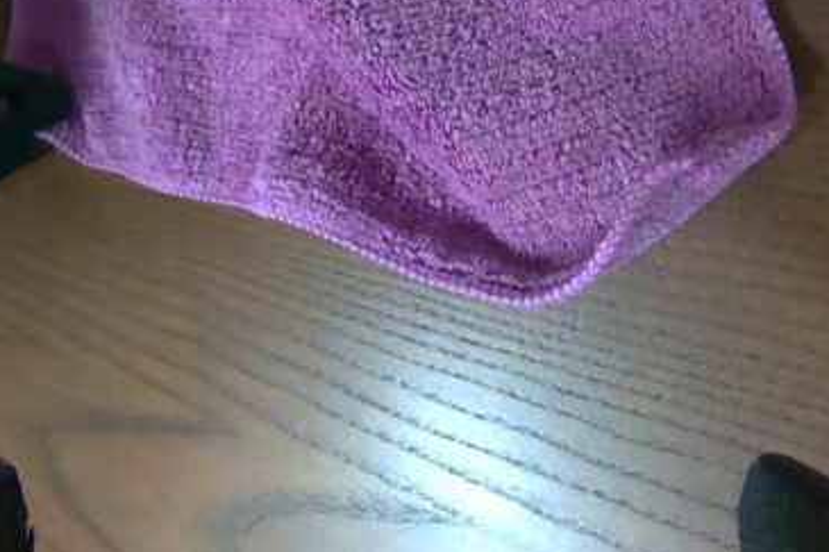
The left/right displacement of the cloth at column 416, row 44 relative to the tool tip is 0.010 m to the right.
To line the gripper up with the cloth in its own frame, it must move 0.040 m up.
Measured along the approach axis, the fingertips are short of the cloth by 0.119 m.
